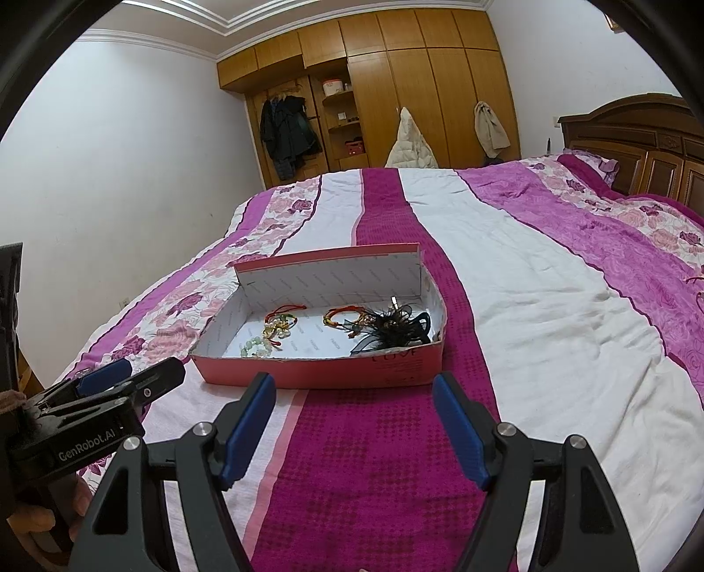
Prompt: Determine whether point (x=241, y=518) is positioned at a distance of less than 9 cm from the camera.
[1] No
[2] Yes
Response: 1

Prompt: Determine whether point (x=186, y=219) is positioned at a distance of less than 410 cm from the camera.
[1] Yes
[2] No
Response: 1

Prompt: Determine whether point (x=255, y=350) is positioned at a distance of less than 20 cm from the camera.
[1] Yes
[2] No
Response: 2

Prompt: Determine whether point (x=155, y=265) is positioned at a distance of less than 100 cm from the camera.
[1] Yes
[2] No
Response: 2

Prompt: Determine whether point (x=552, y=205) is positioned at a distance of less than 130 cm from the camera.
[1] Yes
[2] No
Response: 1

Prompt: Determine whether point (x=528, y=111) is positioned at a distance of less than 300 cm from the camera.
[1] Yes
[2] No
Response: 1

